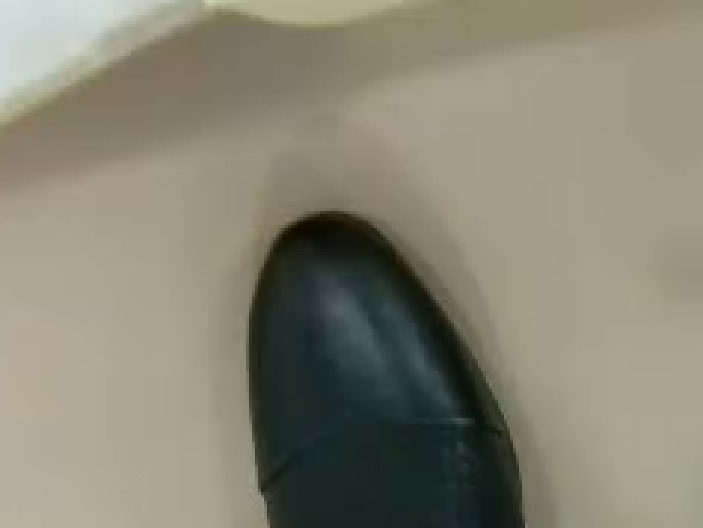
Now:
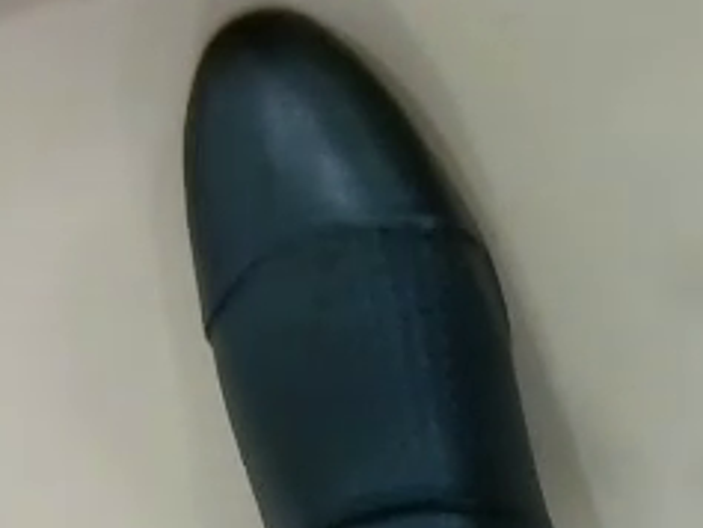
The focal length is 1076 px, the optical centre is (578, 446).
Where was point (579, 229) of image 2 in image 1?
[588, 415]
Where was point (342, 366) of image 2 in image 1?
out of view
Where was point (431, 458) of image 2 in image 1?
out of view
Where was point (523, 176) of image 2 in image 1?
[542, 366]
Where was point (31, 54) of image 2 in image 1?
[97, 212]
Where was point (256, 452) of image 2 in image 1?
out of view
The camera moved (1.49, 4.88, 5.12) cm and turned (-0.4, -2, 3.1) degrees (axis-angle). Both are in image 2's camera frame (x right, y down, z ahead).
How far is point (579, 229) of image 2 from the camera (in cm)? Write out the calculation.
Match in image 1: (588, 415)
Lens distortion: small
Without the rotation = (588, 415) rotated by (0.4, 2, -3.1) degrees = (624, 406)
Disparity in y = 406 - 229 = 177 px
Pixels from centre = 406 - 446 = -40 px
Depth = (focal length * move down - pixels from centre * move ahead) / disparity = (1076 * 4.88 - (-40) * 5.12) / 177 = (5250.88 - (-204.8)) / 177 = 5455.68 / 177 = 30.8 cm
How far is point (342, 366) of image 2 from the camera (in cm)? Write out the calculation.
Match in image 1: out of view, so can't triangulate
Depth by eye: about 26.0 cm
